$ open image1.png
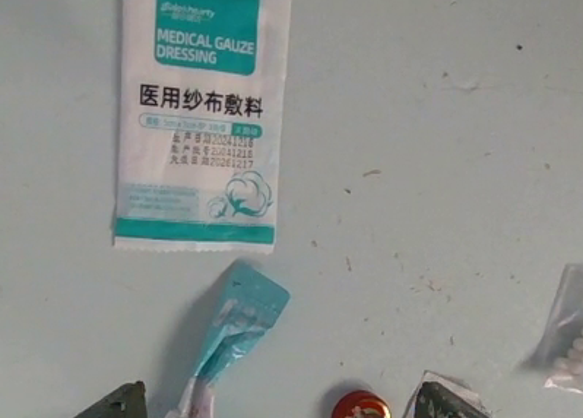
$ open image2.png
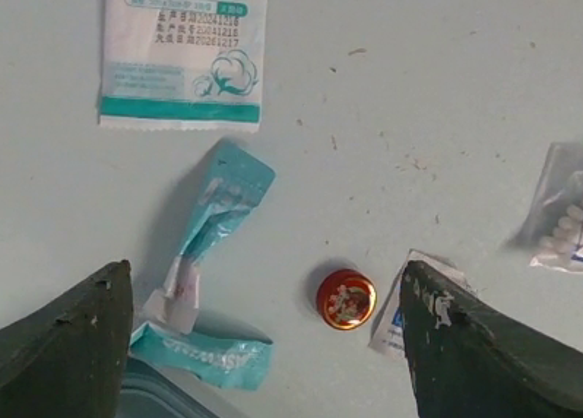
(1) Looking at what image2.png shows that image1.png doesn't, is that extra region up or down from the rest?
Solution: down
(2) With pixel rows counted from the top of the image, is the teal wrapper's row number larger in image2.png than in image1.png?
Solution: no
